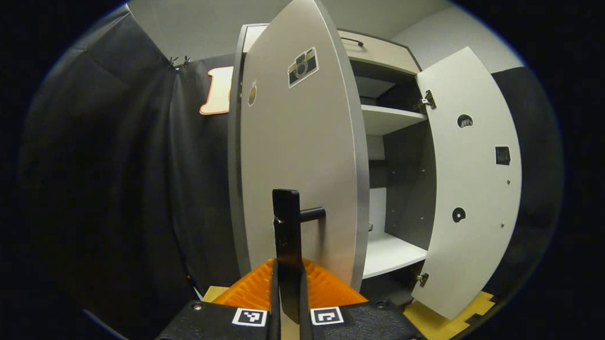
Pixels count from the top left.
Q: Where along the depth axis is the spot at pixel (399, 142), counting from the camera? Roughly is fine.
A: 565 mm
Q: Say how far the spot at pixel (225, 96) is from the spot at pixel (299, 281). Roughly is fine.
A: 801 mm
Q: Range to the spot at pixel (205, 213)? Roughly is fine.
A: 674 mm
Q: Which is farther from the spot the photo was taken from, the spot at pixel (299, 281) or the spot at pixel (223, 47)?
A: the spot at pixel (223, 47)
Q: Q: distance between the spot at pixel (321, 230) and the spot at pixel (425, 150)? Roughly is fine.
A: 468 mm
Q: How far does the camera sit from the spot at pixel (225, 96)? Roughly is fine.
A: 682 mm
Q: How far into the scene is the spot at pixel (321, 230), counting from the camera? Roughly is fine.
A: 133 mm
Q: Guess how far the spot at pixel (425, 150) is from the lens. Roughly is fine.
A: 437 mm
